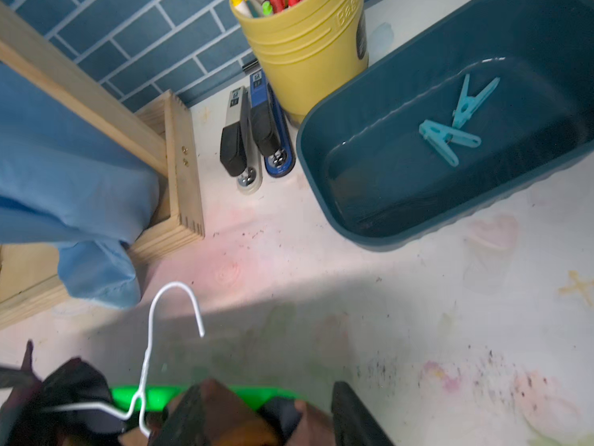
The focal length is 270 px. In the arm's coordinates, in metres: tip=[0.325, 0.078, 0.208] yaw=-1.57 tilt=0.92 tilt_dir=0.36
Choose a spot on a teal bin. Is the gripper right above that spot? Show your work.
Teal bin: at (393, 187)
Spot straight below the gripper: (349, 370)
Error right in the picture ≈ 0.065 m
Error up in the picture ≈ 0.172 m
Picture right, in the arm's axes = (cos(yaw), sin(yaw)) = (cos(-1.57), sin(-1.57)) = (0.001, -1.000)
Picture up, in the arm's axes = (-sin(yaw), cos(yaw)) = (1.000, 0.001)
Move = error right × picture right + error up × picture up = 0.065 × (0.001, -1.000) + 0.172 × (1.000, 0.001) = (0.172, -0.065) m
New position = tip + move = (0.325, 0.078) + (0.172, -0.065) = (0.497, 0.013) m
Length of the move = √(0.172² + (-0.065)²) = 0.184 m
Lined up (within 0.02 m)? 0.184 ≥ 0.02, so no
